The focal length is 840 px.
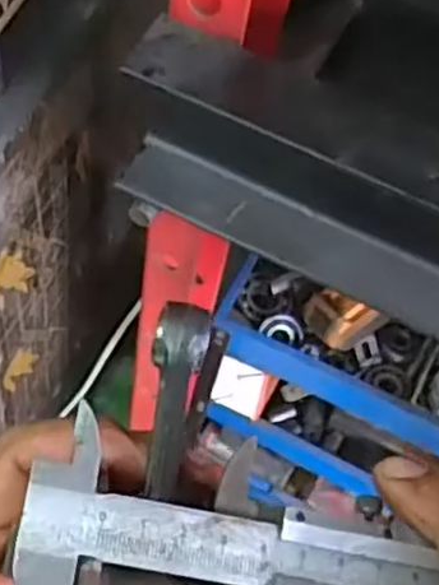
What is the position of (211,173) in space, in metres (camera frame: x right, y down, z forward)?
(-0.007, -0.084, 0.607)

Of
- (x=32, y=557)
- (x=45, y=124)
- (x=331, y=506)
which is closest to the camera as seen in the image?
(x=32, y=557)

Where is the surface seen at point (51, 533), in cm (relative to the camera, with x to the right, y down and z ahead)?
(-3.9, 5.6, 19.2)

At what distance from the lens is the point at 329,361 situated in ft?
3.304

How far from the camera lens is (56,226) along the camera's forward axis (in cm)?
84.8

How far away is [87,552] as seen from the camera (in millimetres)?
193

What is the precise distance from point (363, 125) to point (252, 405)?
70.0 centimetres

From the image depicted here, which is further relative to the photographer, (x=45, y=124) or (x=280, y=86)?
(x=45, y=124)

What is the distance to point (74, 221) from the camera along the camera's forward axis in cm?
90.5

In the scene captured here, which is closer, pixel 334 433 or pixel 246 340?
pixel 246 340

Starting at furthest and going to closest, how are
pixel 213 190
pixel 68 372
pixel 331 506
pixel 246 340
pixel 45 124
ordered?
pixel 331 506 → pixel 68 372 → pixel 246 340 → pixel 45 124 → pixel 213 190

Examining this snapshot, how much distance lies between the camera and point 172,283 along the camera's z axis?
2.510 ft

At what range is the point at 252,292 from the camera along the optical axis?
40.92 inches

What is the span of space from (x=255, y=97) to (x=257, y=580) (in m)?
0.354

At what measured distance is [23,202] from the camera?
2.426 ft

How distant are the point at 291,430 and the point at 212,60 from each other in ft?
2.475

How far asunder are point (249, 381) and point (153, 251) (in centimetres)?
41.3

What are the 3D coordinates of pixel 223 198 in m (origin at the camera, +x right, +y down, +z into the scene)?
(0.002, -0.066, 0.598)

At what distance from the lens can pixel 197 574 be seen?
0.651 ft

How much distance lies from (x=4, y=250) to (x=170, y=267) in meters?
0.149

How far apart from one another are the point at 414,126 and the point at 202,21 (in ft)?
0.470

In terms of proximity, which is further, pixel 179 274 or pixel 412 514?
pixel 179 274

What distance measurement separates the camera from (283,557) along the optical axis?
0.670ft
